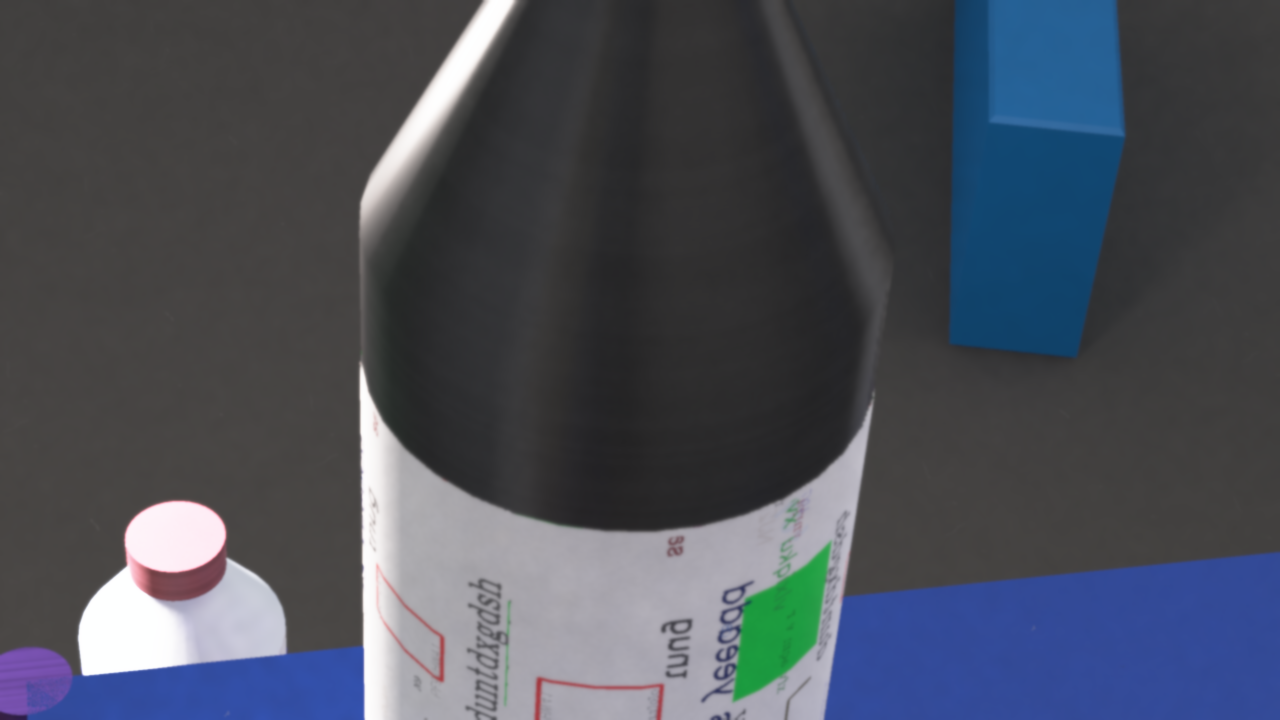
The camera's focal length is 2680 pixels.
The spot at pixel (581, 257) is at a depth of 31 cm.
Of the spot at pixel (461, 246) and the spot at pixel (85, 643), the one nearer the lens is the spot at pixel (461, 246).
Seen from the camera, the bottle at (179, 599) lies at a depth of 82 cm.
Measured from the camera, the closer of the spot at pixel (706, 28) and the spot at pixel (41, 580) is the spot at pixel (706, 28).
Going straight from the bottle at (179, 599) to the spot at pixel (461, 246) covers 52 cm.
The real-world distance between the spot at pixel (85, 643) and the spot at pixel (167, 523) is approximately 5 cm.
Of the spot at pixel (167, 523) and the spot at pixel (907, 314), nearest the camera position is the spot at pixel (167, 523).
